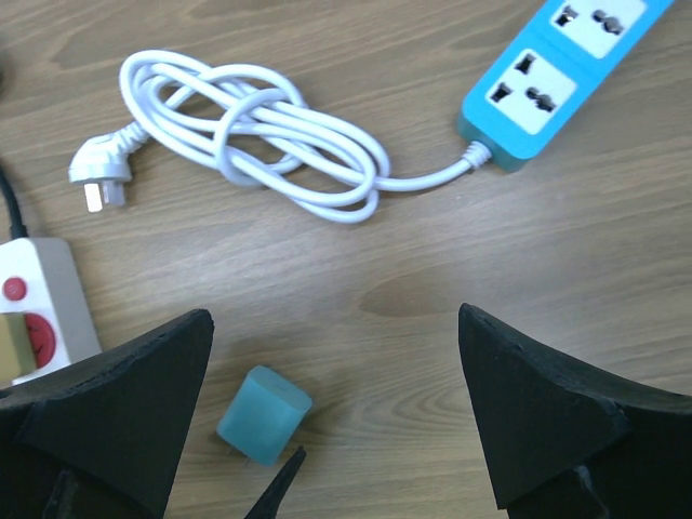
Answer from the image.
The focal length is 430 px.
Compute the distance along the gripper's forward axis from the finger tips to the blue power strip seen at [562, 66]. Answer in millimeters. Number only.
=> 134
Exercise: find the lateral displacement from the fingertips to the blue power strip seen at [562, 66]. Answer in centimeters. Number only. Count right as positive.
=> 11.6
